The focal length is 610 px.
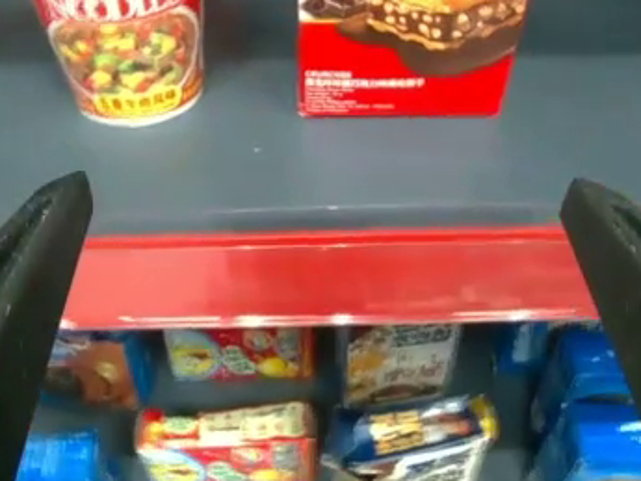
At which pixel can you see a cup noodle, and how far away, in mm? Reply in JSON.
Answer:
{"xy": [110, 0], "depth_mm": 237}

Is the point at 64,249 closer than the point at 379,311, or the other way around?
the point at 64,249

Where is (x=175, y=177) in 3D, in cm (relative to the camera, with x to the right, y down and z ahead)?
(-6.1, -2.7, 25.5)

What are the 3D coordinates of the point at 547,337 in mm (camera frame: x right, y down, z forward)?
(207, 88, 574)

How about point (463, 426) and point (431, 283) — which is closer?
point (431, 283)

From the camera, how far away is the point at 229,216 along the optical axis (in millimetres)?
241

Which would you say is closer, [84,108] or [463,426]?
[84,108]

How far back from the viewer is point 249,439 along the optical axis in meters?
0.516

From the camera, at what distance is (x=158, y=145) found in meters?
0.270

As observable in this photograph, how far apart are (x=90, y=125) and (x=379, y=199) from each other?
5.58 inches

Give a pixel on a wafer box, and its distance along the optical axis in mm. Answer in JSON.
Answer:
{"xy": [417, 0], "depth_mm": 252}

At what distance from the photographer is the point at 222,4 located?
14.24 inches

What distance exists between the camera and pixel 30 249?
0.318 ft

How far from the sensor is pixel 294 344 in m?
0.573

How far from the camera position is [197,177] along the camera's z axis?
25.5 centimetres

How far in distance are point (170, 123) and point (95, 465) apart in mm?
341

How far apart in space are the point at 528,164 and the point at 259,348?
0.367m

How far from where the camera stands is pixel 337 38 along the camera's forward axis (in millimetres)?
261

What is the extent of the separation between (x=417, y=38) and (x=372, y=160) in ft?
0.183
